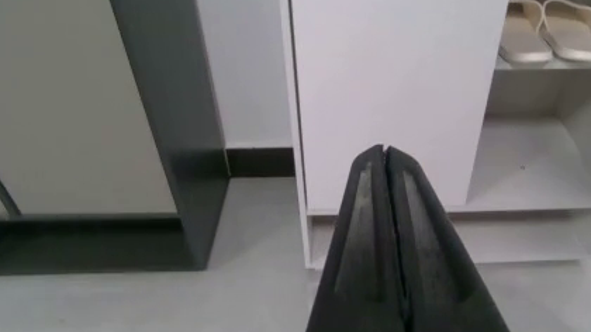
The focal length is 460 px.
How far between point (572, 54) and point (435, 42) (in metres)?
0.22

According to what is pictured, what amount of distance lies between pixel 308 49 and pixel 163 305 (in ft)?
1.60

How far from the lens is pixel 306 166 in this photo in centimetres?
67.1

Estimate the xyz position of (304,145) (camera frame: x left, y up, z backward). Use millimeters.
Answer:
(-14, 28, -650)

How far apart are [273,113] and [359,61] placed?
38.9 cm

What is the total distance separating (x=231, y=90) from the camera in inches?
35.93

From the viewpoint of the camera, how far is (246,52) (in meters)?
0.86

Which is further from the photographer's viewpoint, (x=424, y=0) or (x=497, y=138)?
(x=497, y=138)

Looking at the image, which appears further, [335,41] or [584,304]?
[584,304]

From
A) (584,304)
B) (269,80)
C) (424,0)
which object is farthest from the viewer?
(269,80)

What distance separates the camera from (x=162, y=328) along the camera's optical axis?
74.6 cm

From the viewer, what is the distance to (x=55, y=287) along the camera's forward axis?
81.8cm

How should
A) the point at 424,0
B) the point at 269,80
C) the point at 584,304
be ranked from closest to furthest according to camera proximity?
the point at 424,0, the point at 584,304, the point at 269,80

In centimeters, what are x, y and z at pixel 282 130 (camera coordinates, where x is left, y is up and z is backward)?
(2.5, 7.2, -95.5)

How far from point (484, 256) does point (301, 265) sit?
1.059ft

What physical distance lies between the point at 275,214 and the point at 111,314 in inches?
12.94

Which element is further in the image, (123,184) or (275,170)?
(275,170)

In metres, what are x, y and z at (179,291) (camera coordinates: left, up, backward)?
(0.195, -0.215, -0.794)

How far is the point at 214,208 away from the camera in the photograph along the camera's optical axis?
89.9 cm

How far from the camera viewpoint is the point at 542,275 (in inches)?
29.77

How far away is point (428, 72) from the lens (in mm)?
568

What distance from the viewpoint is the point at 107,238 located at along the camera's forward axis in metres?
0.85

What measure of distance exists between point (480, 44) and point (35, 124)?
589 millimetres
